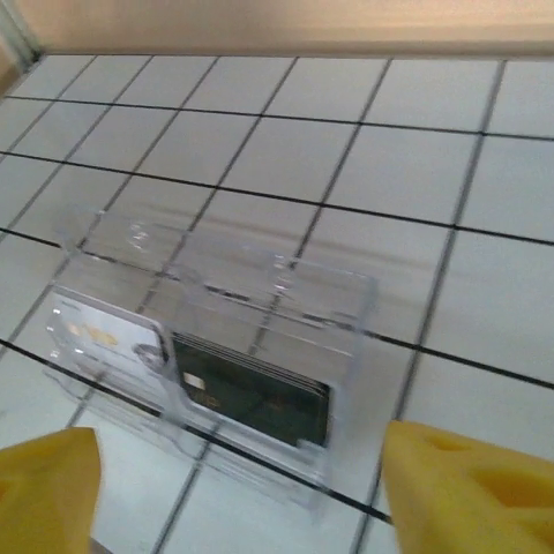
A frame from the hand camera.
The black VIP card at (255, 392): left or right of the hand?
right
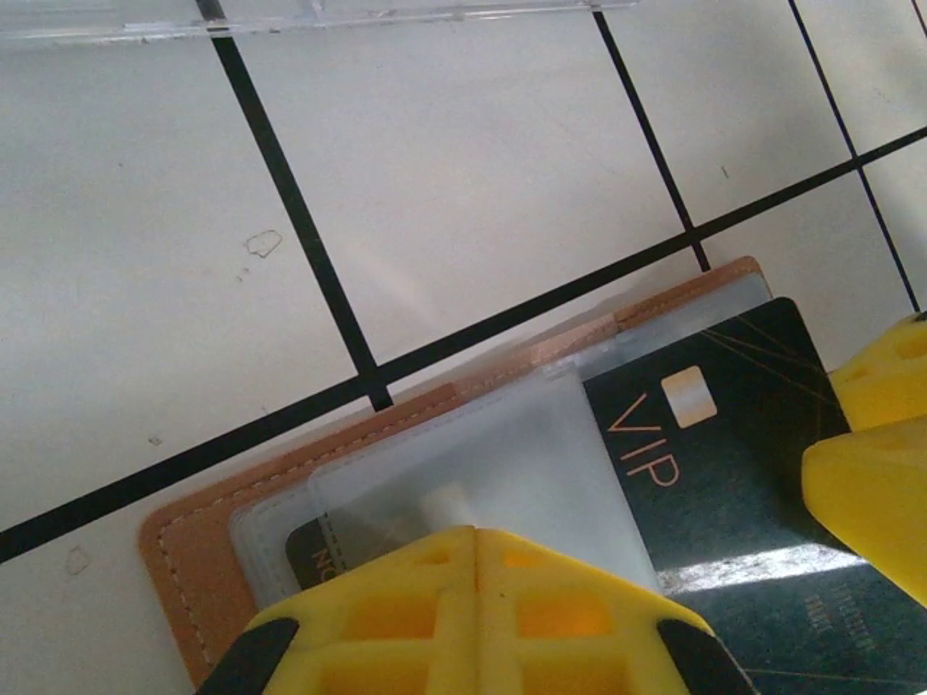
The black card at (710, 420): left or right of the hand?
right
